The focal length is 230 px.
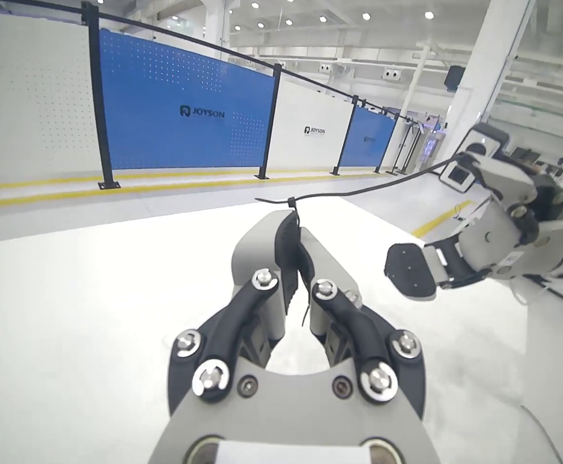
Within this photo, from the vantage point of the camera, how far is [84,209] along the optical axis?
1543mm

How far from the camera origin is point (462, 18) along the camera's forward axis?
3544 mm

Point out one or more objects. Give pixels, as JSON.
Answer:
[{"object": "zip tie", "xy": [291, 201]}]

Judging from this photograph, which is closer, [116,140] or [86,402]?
[86,402]

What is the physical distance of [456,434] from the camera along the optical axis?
0.656ft

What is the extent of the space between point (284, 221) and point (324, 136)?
3.242 meters

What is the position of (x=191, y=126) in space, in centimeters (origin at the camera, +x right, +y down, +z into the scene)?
(-79.6, -93.0, 198.9)

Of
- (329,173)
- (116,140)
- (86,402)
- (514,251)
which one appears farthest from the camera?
(329,173)

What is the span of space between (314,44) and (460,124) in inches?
140.29

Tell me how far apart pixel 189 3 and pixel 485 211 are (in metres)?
5.948

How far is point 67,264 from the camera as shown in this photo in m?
0.320

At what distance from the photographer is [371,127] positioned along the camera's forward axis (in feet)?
11.520

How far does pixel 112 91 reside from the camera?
5.041ft

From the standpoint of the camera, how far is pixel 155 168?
2002 millimetres

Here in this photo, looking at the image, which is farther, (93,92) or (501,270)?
(93,92)

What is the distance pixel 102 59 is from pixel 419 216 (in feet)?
10.426

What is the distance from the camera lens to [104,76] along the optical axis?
1473mm

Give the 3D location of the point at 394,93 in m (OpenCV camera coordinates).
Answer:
(2.490, -3.073, 4.733)
